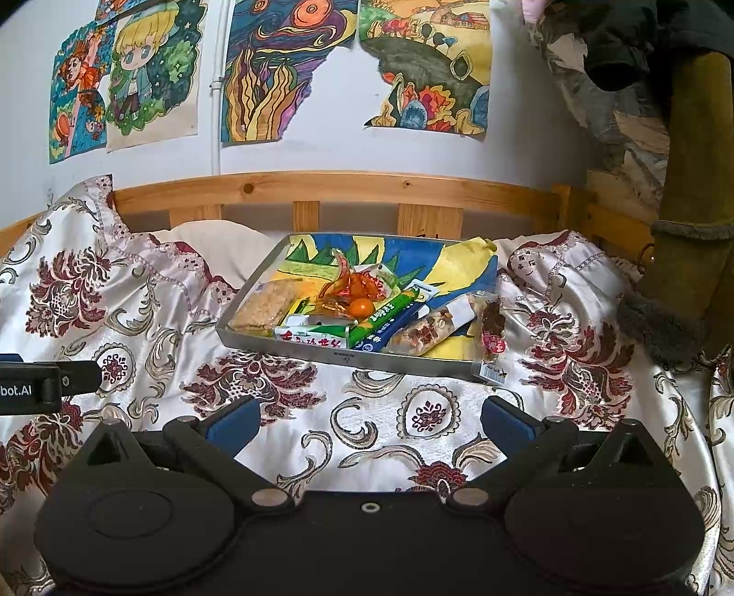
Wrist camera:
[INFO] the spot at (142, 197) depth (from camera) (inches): 21.8
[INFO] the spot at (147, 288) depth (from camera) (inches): 18.0
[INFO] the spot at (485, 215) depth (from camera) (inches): 23.6
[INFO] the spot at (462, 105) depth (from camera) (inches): 21.9
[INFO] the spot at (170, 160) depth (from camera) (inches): 22.9
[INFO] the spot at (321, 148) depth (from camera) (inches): 23.5
